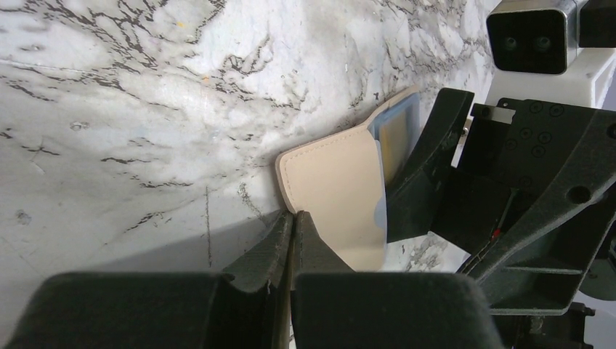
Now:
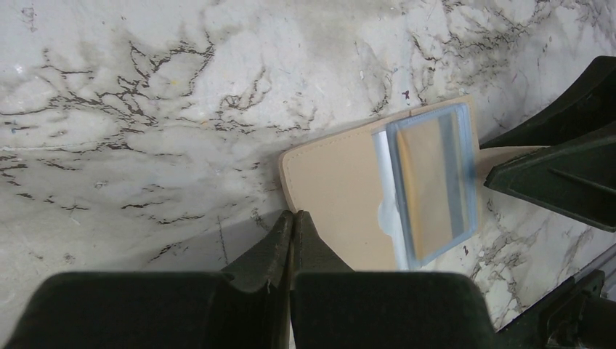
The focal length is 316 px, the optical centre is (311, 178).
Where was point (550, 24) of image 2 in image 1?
[470, 63]
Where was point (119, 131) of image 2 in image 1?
[111, 64]
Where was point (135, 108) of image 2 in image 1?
[134, 42]
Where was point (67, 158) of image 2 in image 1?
[39, 83]
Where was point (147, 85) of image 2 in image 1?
[150, 18]
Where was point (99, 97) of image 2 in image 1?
[93, 16]
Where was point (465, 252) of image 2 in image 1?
[403, 251]
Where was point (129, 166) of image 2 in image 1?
[117, 111]
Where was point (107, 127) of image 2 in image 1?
[98, 56]
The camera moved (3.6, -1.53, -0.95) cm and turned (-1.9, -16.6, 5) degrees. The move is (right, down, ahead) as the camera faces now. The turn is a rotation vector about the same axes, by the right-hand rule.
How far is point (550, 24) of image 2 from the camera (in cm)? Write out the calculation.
In image 1: (470, 63)
Lens distortion: small
Corrected for the turn = (470, 63) rotated by (1.9, 16.6, -5) degrees = (598, 2)
Shift in x = 598 - 550 = 48 px
Pixels from centre = 598 - 311 = 287 px
Depth = (focal length × move right - pixels from centre × move ahead) / shift = (316 × 3.6 - 287 × (-0.95)) / 48 = (1137.6 - (-272.65)) / 48 = 1410.25 / 48 = 29.4 cm
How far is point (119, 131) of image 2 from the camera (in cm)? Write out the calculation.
In image 1: (111, 64)
Lens distortion: small
Corrected for the turn = (111, 64) rotated by (1.9, 16.6, -5) degrees = (212, 79)
Shift in x = 212 - 119 = 93 px
Pixels from centre = 212 - 311 = -99 px
Depth = (focal length × move right - pixels from centre × move ahead) / shift = (316 × 3.6 - (-99) × (-0.95)) / 93 = (1137.6 - 94.05) / 93 = 1043.55 / 93 = 11.2 cm
